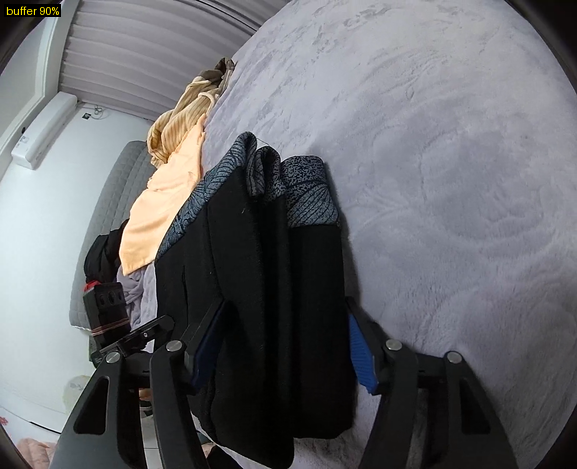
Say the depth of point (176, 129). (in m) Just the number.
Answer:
0.843
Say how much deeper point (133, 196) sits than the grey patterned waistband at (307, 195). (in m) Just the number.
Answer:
1.293
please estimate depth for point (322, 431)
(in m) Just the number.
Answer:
0.078
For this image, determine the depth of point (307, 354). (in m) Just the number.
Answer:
0.092
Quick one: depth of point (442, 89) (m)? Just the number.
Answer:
0.081
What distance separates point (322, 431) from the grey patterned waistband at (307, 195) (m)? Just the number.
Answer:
0.127
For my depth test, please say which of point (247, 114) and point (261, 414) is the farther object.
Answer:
point (247, 114)
